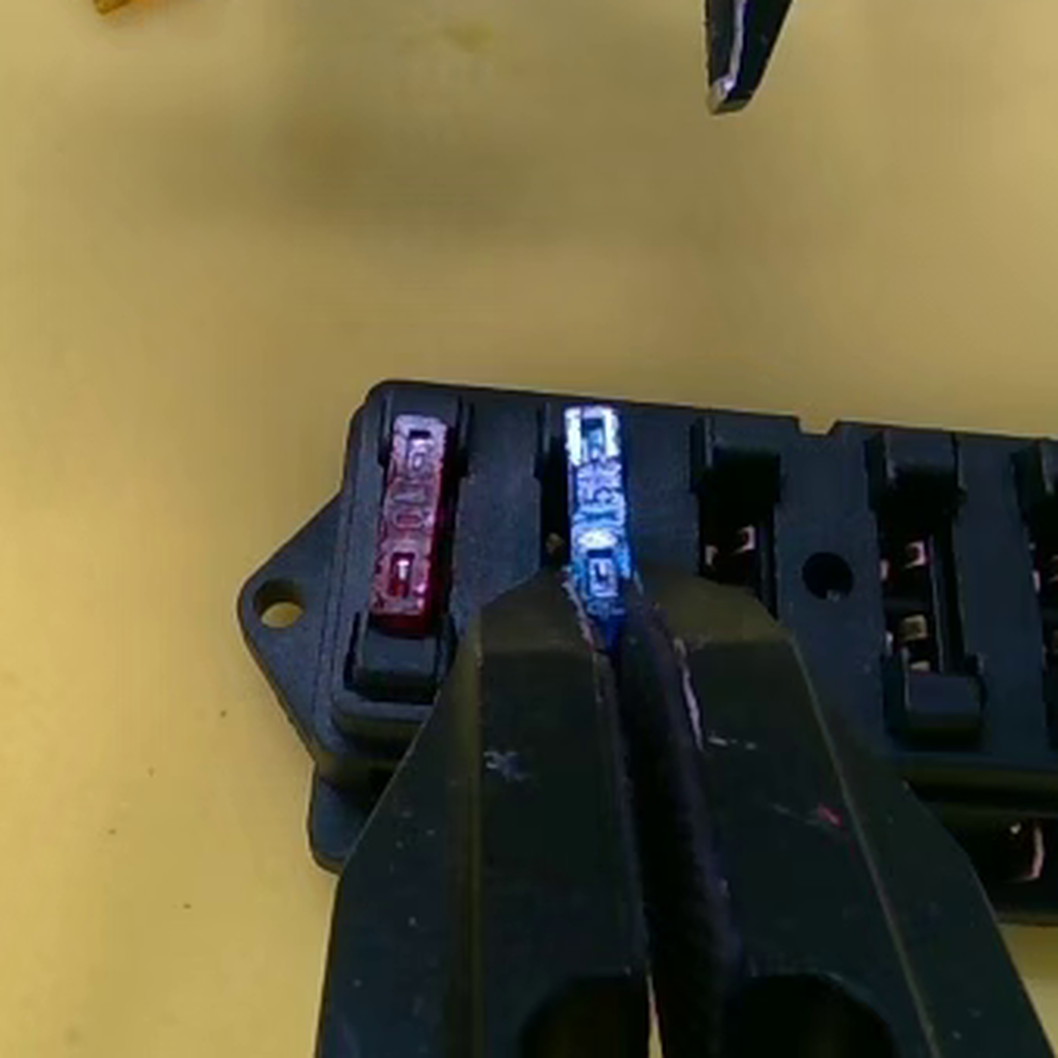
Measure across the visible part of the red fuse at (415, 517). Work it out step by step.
Real span ≈ 2.1 cm
Endpoints: (401, 636), (428, 419)
Span in pixels = √((428 - 401)² + (636 - 419)²) = 219 px
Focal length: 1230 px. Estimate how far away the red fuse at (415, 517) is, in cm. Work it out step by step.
Depth = focal length · real span / span in pixels = 1230 · 2.1 / 219 = 11.8 cm
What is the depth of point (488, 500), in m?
0.12
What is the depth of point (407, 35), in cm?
16.3
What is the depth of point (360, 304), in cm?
14.6
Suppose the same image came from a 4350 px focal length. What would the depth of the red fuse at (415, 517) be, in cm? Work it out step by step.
Depth = focal length · real span / span in pixels = 4350 · 2.1 / 219 = 41.7 cm
